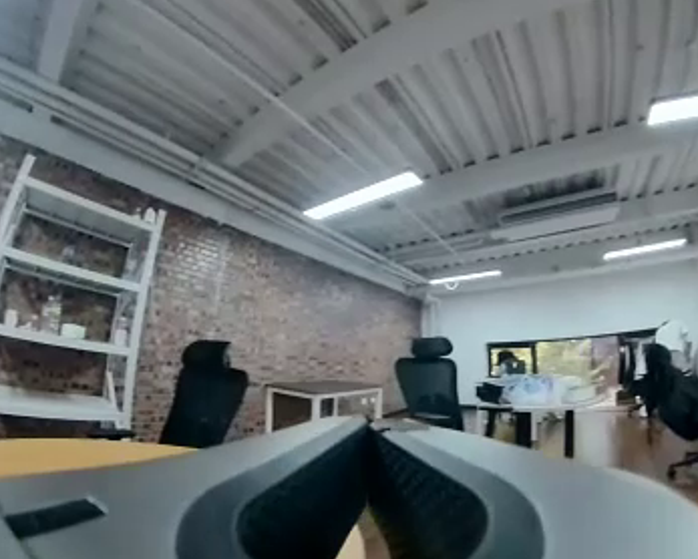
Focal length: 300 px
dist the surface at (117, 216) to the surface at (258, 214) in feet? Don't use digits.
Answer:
Five feet
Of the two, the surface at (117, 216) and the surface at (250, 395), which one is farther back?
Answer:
The surface at (250, 395)
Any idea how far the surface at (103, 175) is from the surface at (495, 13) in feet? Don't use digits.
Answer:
Nine feet
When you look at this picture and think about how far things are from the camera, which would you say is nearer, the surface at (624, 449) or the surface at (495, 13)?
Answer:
The surface at (495, 13)
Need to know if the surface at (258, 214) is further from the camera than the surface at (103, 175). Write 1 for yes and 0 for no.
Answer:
1
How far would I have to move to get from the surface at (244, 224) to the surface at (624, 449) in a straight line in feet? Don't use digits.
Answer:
Fifteen feet
